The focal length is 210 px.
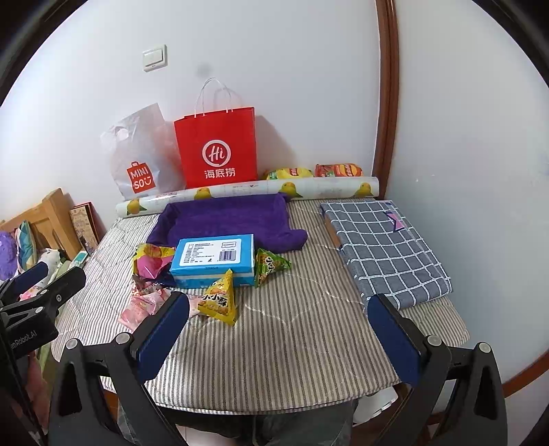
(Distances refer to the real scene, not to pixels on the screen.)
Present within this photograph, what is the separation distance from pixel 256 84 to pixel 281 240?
50.9 centimetres

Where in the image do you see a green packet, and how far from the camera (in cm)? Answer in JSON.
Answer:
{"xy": [269, 266], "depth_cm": 37.9}

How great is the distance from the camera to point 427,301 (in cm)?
32.0

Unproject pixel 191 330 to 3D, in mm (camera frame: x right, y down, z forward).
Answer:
(-147, 164, 308)

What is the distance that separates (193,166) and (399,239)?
0.603m

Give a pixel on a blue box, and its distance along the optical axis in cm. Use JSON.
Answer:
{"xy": [214, 258], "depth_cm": 36.3}

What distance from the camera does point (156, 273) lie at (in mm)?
329

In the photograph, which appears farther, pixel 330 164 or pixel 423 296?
pixel 330 164

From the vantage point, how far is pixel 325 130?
67.3 centimetres

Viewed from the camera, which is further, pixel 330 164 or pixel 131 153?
pixel 330 164

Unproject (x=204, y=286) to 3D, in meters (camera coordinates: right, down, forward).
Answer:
(-0.141, 0.101, 0.376)

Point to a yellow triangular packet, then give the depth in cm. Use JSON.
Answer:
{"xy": [219, 302], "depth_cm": 31.1}

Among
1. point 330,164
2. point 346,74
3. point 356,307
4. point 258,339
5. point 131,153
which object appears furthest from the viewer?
point 330,164

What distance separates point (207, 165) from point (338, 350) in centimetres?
57.4

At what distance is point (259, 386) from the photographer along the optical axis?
0.241 m

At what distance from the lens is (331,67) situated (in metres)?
0.530

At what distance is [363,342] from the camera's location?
0.944 feet

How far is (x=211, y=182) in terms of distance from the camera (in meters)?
0.619

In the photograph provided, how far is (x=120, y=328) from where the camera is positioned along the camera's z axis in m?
0.288

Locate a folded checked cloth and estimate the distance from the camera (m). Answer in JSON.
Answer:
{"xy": [384, 243], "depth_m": 0.440}

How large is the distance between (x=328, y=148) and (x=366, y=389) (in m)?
0.728
